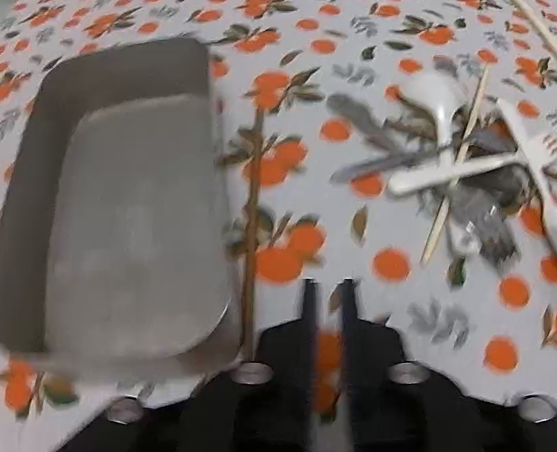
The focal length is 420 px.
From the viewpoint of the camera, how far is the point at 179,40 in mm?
259

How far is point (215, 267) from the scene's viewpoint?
0.744 ft

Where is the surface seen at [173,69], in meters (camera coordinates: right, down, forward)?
(-0.079, -0.111, 0.280)

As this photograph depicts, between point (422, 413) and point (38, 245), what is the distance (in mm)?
232

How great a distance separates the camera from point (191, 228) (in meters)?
0.240

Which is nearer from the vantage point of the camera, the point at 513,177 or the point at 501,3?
the point at 513,177

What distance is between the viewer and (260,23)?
0.355 meters

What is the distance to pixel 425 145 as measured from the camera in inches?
10.75

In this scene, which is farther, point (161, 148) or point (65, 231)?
point (161, 148)

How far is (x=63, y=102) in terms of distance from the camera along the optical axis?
26.8cm

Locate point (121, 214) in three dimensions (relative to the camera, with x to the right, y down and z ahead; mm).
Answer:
(-98, -5, 246)

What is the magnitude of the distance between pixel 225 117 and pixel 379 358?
0.775 feet

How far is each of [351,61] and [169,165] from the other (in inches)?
6.85

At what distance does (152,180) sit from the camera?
25.9 cm

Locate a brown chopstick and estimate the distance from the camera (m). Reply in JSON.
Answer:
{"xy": [251, 229], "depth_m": 0.241}

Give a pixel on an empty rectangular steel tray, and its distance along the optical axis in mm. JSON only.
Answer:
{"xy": [114, 202], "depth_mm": 251}

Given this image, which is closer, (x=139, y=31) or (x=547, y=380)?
(x=547, y=380)

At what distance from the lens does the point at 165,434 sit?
0.232ft

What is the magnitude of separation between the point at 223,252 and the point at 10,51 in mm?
365
